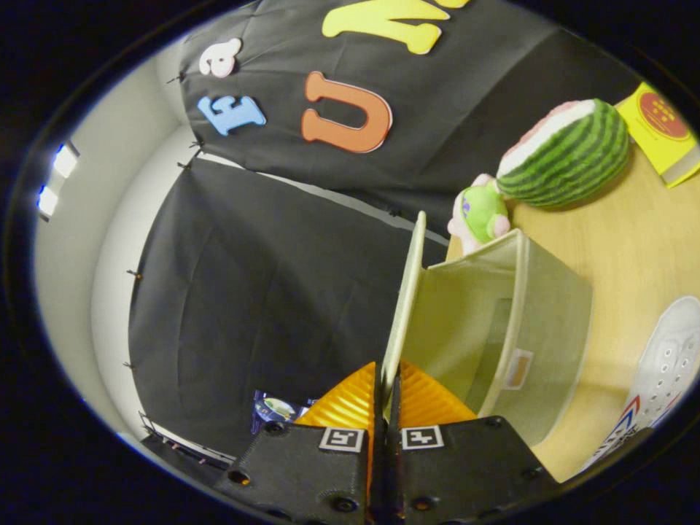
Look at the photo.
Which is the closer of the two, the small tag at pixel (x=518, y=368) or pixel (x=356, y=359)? The small tag at pixel (x=518, y=368)
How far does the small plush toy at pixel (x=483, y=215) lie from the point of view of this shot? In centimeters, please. Approximately 38.3 centimeters
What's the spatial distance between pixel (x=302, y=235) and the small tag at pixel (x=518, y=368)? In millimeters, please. Approximately 894 millimeters
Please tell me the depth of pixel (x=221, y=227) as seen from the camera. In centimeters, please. Approximately 91.4 centimeters
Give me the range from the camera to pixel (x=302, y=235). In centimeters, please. Approximately 93.3 centimeters
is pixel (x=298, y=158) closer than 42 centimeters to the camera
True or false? False
